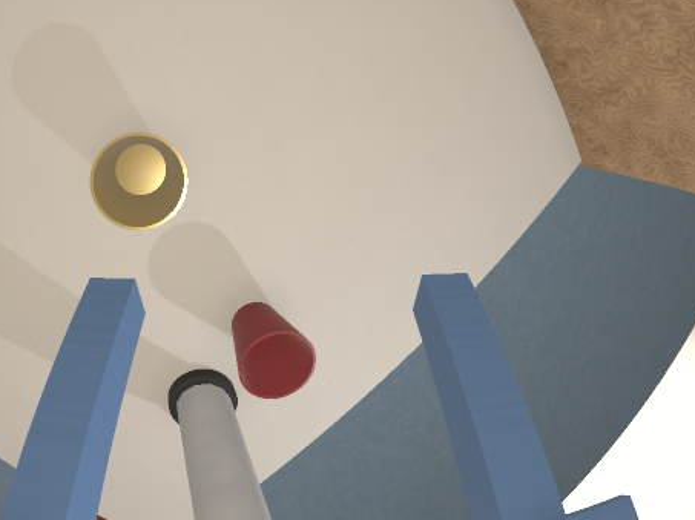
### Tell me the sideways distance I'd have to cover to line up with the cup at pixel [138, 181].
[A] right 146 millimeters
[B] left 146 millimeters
[B]

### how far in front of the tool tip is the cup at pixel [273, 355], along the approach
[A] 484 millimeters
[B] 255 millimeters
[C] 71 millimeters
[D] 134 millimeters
[B]

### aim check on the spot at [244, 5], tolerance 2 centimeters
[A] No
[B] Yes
[A]

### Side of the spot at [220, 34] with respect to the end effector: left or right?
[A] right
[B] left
[B]

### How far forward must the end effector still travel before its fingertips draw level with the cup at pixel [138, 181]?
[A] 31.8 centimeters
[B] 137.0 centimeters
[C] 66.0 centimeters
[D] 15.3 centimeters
[A]

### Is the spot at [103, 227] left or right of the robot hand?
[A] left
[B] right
[A]

